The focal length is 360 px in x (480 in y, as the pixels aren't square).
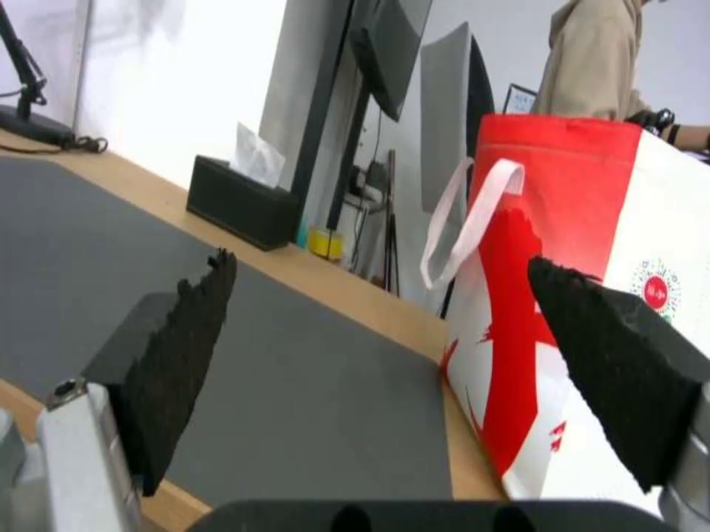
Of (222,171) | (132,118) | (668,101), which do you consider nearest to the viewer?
(222,171)

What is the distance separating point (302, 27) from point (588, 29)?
2.600ft

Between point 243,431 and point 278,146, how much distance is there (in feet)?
2.695

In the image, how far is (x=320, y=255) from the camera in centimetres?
128.6

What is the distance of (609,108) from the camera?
0.946m

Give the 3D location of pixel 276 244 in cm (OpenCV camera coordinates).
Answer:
(-18.1, -3.8, 81.2)

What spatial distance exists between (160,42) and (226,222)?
438 millimetres

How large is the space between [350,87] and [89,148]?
859 mm

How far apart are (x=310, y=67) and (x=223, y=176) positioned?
0.454 meters

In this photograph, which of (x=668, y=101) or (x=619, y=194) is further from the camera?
(x=668, y=101)

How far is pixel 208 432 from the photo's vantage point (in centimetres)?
30.1

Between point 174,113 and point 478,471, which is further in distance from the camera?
point 174,113

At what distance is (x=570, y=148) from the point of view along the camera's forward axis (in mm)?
319

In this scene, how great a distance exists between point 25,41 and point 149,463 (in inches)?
49.00

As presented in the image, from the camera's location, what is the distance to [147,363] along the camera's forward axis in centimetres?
8.0

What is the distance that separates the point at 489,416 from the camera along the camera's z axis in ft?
1.228

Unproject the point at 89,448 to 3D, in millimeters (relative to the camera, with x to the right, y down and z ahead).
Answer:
(-47, 24, 63)

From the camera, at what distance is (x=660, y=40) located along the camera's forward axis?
252.3 cm

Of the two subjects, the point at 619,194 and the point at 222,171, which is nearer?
the point at 619,194

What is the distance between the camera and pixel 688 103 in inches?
99.16

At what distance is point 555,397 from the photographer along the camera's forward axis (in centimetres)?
31.5

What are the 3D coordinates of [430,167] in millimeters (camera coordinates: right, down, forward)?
(411, -419, 2006)

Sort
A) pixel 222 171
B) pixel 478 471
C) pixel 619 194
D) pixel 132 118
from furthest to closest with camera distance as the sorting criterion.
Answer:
1. pixel 132 118
2. pixel 222 171
3. pixel 478 471
4. pixel 619 194
